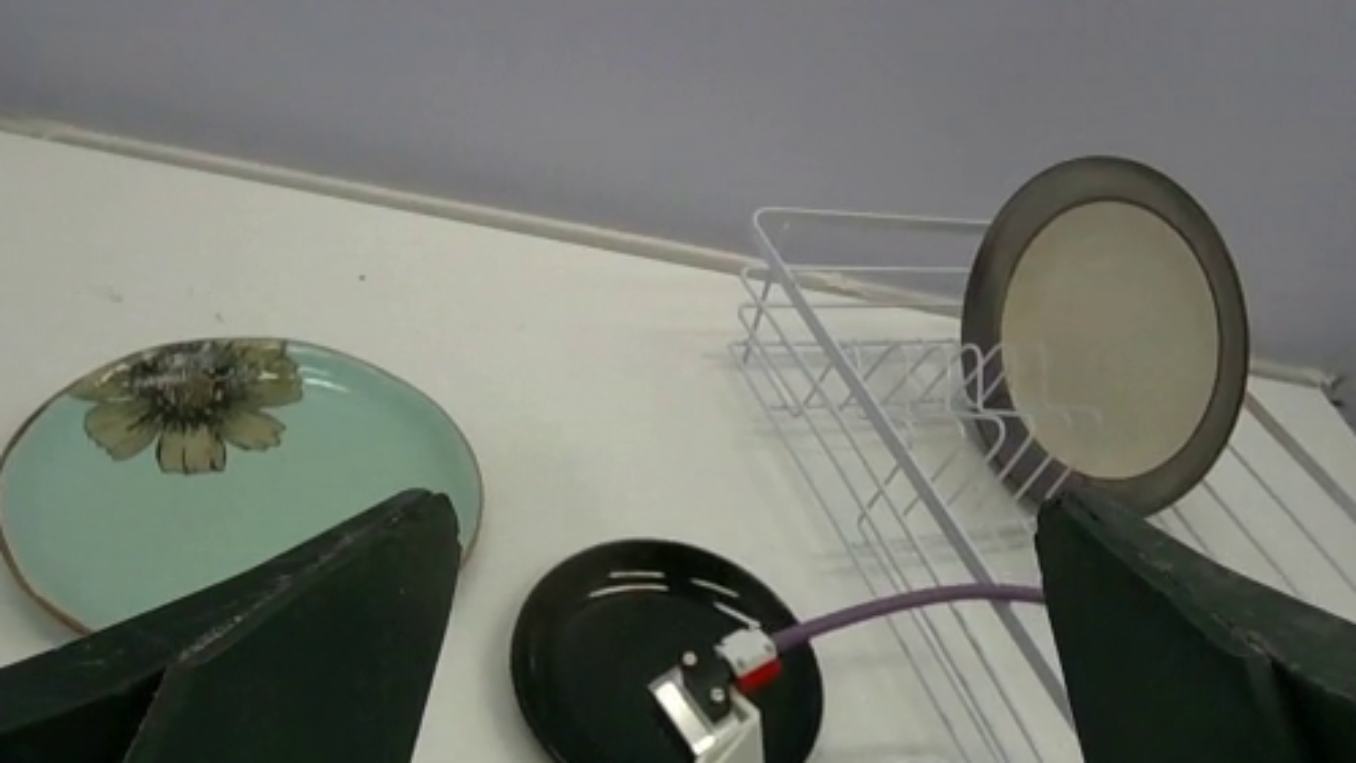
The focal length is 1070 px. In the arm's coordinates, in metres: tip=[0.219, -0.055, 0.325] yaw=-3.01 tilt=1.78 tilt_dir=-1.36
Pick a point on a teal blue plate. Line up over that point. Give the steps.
Teal blue plate: at (178, 467)
Going straight down, the gripper lands: below the image
Gap right in the image ≈ -0.182 m
Gap up in the image ≈ 0.255 m
Image right, in the arm's axes = (cos(yaw), sin(yaw)) = (cos(-3.01), sin(-3.01)) = (-0.991, -0.131)
Image up, in the arm's axes = (-sin(yaw), cos(yaw)) = (0.131, -0.991)
Move = gap right × image right + gap up × image up = -0.182 × (-0.991, -0.131) + 0.255 × (0.131, -0.991) = (0.214, -0.229) m
Goal = tip + move = (0.219, -0.055) + (0.214, -0.229) = (0.433, -0.284) m
Length of the move = √(0.214² + (-0.229)²) = 0.313 m
Lined up before moving (within 0.02 m)? 0.313 ≥ 0.02, so no
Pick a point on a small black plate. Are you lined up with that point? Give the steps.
Small black plate: at (608, 622)
Going straight down, the gripper lands: below the image
Gap right in the image ≈ 0.026 m
Gap up in the image ≈ 0.230 m
Image right, in the arm's axes = (cos(yaw), sin(yaw)) = (cos(-3.01), sin(-3.01)) = (-0.991, -0.131)
Image up, in the arm's axes = (-sin(yaw), cos(yaw)) = (0.131, -0.991)
Move = gap right × image right + gap up × image up = 0.026 × (-0.991, -0.131) + 0.230 × (0.131, -0.991) = (0.004, -0.231) m
Goal = tip + move = (0.219, -0.055) + (0.004, -0.231) = (0.223, -0.286) m
Length of the move = √(0.004² + (-0.231)²) = 0.231 m
Lined up (within 0.02 m)? 0.231 ≥ 0.02, so no
